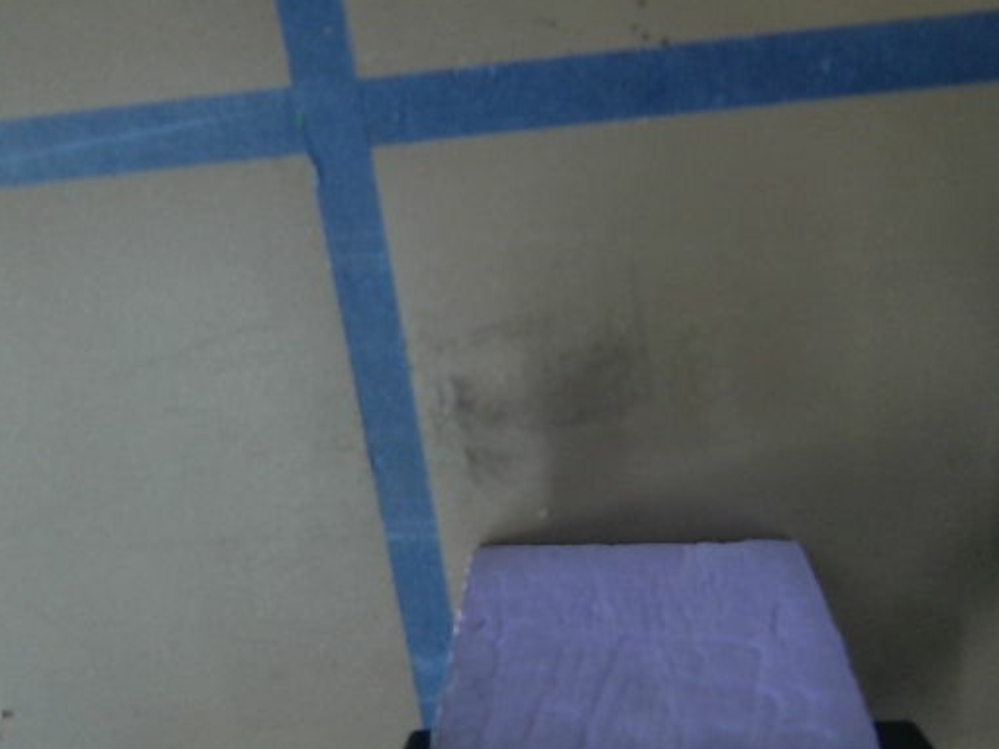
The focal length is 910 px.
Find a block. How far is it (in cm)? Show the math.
Pixel: (650, 712)
Opposite edges: (436, 719), (870, 719)
Size in the image = 870 − 436 = 434 px
Physical size ≈ 5.8 cm
Depth = focal length × physical size / size in the image = 910 × 5.8 / 434 = 12.2 cm
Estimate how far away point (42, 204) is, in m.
0.148
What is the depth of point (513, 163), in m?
0.143
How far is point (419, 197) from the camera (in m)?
0.146
